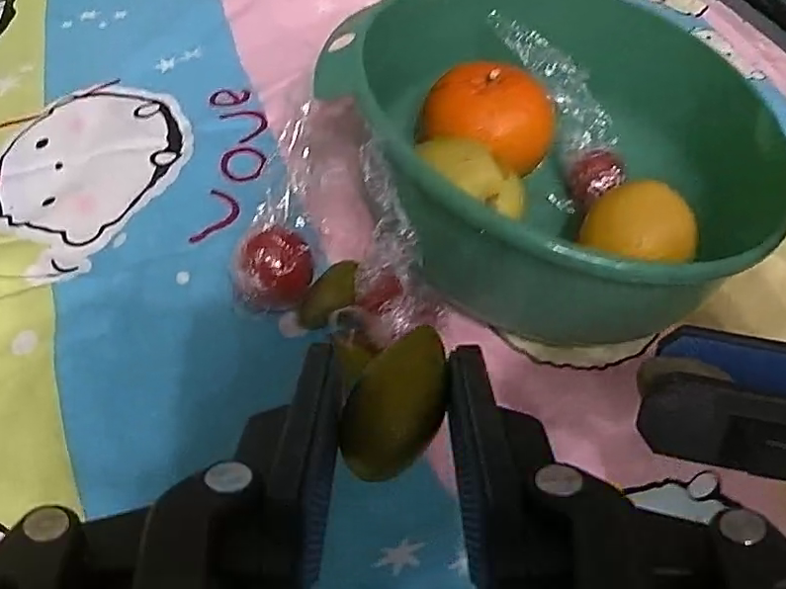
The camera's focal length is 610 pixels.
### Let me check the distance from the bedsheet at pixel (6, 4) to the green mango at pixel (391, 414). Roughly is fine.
Around 414 mm

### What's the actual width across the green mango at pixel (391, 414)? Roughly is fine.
Around 18 mm

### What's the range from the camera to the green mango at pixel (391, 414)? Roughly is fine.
Around 106 mm

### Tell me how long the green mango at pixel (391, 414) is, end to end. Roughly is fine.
Around 31 mm

